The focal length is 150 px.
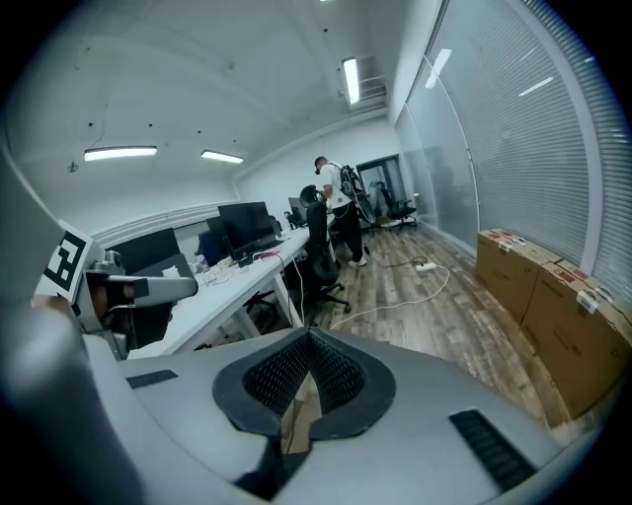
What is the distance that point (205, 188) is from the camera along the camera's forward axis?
332.3cm

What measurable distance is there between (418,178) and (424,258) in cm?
194.6

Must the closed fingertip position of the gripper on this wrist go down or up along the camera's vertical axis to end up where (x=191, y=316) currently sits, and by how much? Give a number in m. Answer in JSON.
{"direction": "down", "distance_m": 0.186}

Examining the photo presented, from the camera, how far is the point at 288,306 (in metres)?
0.878

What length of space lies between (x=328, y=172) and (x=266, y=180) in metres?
2.935

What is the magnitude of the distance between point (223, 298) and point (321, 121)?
450.0 centimetres

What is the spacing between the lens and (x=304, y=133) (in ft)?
11.081

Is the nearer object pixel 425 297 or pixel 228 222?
pixel 228 222

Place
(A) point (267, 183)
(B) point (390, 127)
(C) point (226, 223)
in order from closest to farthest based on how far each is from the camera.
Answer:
(C) point (226, 223)
(B) point (390, 127)
(A) point (267, 183)

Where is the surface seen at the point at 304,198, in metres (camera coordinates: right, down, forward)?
(-0.067, -0.408, 1.089)

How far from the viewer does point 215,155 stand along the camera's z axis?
8.135 feet

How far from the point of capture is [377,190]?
3.095m

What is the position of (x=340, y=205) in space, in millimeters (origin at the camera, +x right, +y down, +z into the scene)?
(369, -655, 2005)

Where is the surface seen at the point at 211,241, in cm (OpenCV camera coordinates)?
(-125.8, -14.4, 164.5)

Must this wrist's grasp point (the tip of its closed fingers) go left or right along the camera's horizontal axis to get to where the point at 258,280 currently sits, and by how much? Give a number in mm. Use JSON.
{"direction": "left", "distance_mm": 253}

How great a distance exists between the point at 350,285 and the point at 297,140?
12.485ft

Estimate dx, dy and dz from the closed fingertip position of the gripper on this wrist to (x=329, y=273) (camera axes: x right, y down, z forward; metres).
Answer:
(0.137, 0.120, 1.114)

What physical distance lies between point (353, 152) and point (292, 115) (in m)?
1.781

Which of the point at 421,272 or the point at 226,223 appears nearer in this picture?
the point at 226,223

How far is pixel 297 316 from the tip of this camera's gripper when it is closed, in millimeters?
919

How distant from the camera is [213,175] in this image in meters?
3.557

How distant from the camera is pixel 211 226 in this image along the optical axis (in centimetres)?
118.2

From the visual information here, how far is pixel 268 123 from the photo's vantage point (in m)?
2.945

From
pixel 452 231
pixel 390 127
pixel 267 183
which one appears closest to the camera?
pixel 452 231

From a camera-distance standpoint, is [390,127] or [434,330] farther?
[390,127]

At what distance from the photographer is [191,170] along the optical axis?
2.898 m

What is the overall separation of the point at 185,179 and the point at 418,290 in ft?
16.153
